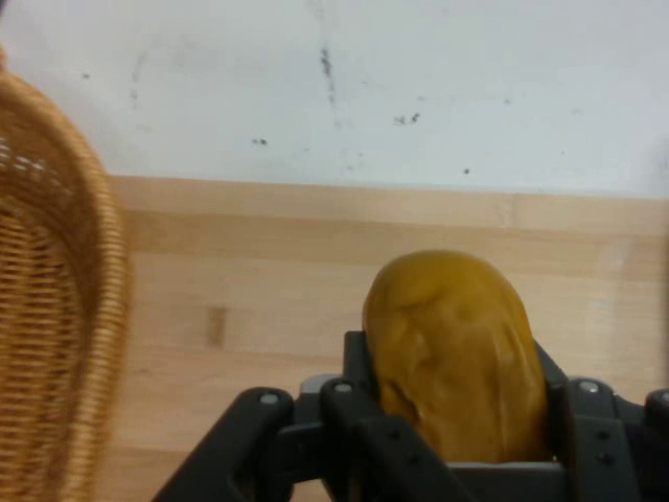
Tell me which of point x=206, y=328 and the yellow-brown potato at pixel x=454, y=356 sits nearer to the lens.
the yellow-brown potato at pixel x=454, y=356
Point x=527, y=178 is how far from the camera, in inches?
12.9 inches
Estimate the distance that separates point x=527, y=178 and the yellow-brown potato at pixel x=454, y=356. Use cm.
20.8 centimeters
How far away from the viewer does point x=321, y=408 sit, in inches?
5.3 inches
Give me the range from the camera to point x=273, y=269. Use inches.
12.5 inches
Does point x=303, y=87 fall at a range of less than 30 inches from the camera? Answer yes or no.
yes
